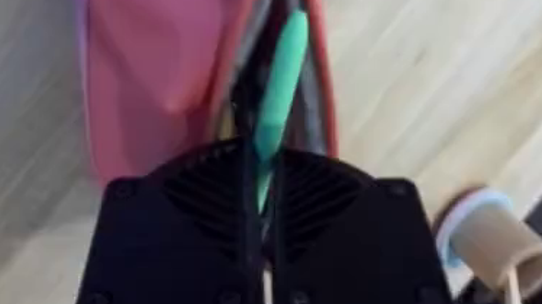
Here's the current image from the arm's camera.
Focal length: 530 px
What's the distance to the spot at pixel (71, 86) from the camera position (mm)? 255 millimetres
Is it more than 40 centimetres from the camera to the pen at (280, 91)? no
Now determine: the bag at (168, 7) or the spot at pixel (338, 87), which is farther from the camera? the spot at pixel (338, 87)
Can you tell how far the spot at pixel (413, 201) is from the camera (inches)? 6.3 inches
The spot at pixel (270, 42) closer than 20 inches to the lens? yes
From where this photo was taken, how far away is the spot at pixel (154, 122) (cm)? 21.5 centimetres
